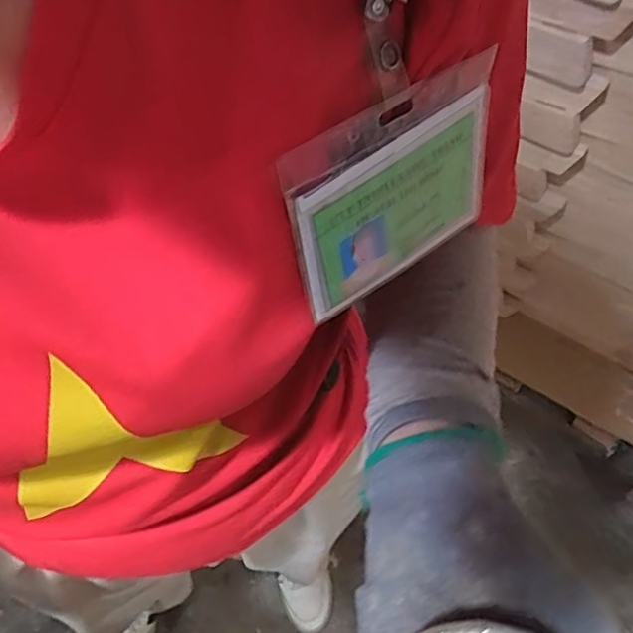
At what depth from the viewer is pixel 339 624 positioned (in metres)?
1.131

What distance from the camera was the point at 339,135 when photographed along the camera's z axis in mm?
199

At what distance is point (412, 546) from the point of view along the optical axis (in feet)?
0.735

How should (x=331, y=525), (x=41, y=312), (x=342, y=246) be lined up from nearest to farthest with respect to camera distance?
1. (x=41, y=312)
2. (x=342, y=246)
3. (x=331, y=525)

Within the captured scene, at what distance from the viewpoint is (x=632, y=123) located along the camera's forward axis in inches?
34.66

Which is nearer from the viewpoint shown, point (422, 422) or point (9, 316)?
point (9, 316)

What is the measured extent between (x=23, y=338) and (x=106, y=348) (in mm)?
27

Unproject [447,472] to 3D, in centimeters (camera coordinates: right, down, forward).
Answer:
(5.3, 6.3, 23.5)

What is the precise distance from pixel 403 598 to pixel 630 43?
84.9 centimetres

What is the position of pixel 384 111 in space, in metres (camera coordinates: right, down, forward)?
(0.024, -0.071, 0.204)

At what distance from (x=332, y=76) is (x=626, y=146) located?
0.889 metres

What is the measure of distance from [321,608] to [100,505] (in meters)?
0.942

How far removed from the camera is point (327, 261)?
0.229 metres

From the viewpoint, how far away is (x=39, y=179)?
186mm

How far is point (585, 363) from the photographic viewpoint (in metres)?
1.257

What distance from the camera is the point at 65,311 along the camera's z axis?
7.88 inches

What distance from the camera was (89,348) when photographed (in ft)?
0.679

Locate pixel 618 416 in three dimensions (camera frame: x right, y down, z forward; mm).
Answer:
(631, 209, 1222)

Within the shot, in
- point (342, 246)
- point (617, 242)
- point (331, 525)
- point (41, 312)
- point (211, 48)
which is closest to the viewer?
point (211, 48)

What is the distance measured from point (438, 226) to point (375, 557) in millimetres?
143

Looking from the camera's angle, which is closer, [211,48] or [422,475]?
[211,48]

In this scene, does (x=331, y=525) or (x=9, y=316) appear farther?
(x=331, y=525)

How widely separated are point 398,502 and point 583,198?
944 mm
